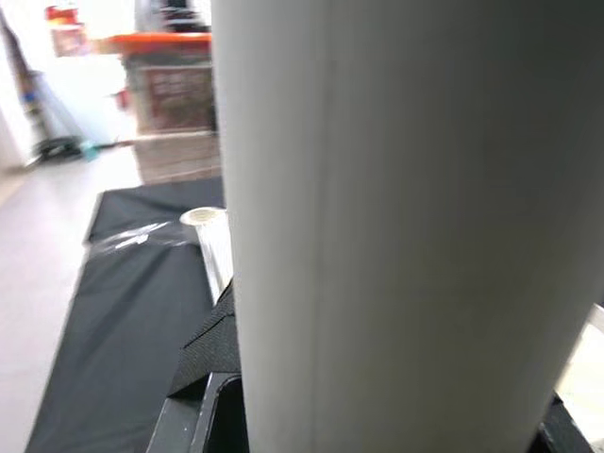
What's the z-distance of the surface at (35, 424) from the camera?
312 mm.
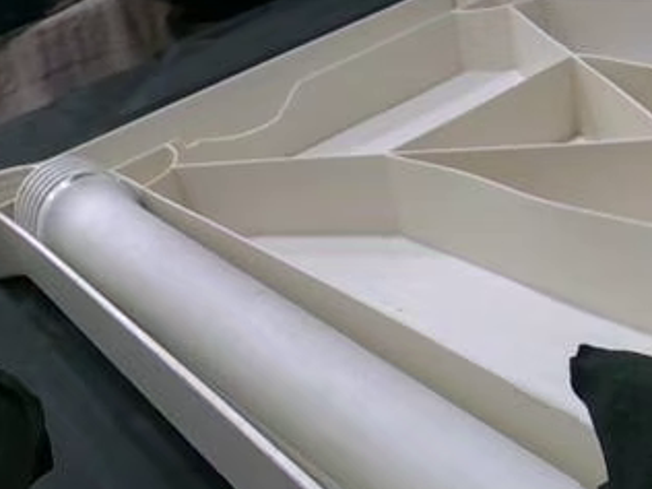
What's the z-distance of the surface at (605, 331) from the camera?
251 mm.
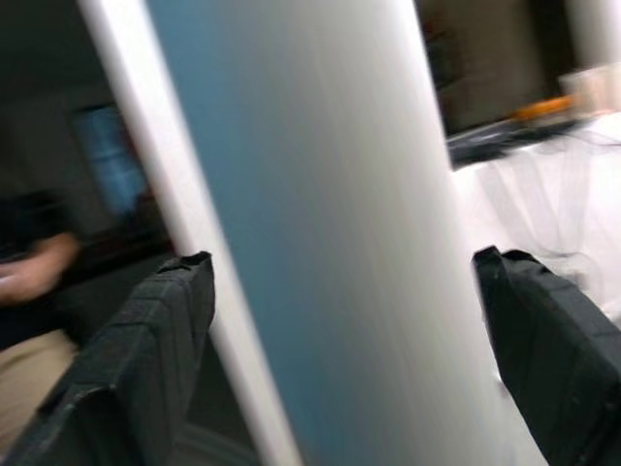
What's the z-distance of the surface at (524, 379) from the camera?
79 mm.
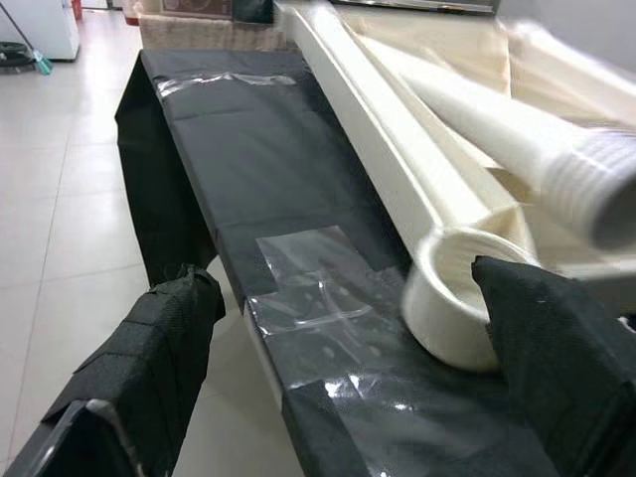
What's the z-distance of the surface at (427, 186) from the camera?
215 mm.
